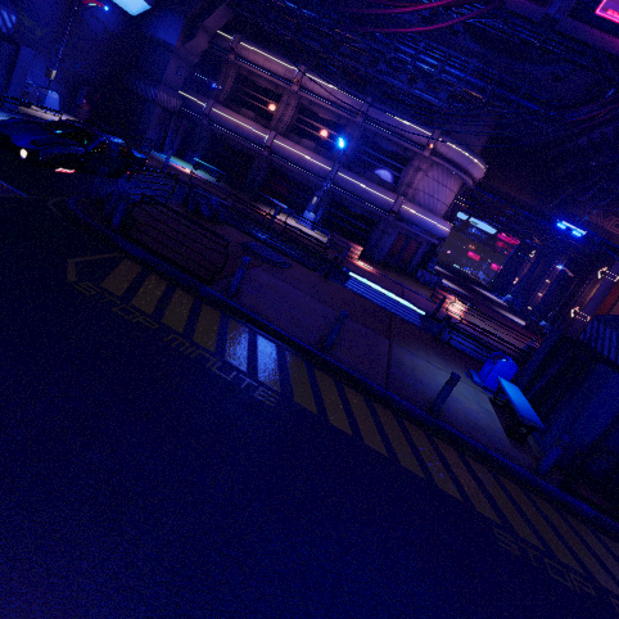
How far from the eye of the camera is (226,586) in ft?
13.8

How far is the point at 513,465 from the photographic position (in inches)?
367

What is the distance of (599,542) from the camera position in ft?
28.0

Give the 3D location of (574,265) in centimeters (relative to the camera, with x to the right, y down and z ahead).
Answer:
(2654, -460, 4092)

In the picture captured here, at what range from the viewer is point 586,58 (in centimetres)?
1026

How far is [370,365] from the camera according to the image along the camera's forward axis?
10.6 meters

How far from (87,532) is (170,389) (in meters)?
2.49

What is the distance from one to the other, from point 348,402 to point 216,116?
2568 centimetres

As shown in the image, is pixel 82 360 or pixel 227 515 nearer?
pixel 227 515

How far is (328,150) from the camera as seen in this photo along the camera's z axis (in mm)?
27931

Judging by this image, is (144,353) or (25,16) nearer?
(144,353)

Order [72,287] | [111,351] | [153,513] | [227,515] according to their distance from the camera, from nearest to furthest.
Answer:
[153,513]
[227,515]
[111,351]
[72,287]

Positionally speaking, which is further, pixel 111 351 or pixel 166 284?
pixel 166 284

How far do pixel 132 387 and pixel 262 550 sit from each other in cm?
282

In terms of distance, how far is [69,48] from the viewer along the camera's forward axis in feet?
70.5

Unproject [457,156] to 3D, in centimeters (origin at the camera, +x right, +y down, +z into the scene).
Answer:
(947, -989, 2551)

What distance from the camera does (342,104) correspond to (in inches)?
1026

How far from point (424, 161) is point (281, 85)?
11.0m

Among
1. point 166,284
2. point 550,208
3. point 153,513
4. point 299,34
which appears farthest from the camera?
point 550,208

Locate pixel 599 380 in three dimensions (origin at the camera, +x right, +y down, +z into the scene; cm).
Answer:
(695, 166, 1006)

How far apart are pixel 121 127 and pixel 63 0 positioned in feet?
23.1

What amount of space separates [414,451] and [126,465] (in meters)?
5.40

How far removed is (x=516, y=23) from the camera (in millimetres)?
10777
